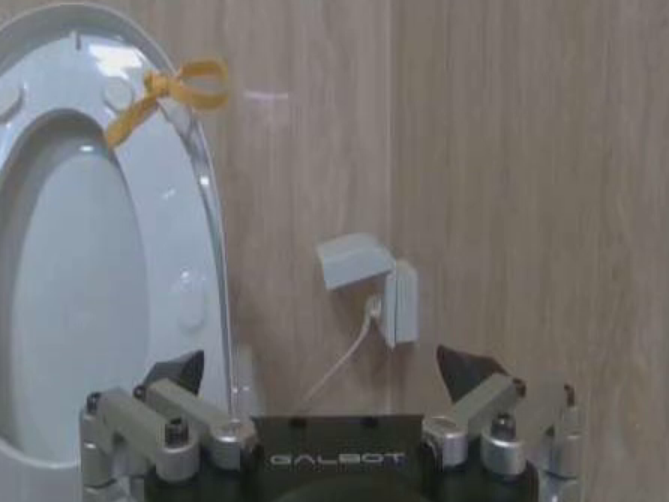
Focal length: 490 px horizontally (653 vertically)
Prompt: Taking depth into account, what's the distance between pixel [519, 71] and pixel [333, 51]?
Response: about 17.6 inches

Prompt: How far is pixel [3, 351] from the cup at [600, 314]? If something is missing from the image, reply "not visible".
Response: not visible

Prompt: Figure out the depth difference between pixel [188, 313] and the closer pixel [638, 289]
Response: about 6.9 inches

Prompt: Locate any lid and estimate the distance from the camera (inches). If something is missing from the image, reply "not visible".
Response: [53, 285], 22.6 inches

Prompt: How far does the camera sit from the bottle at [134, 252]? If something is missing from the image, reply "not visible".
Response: not visible

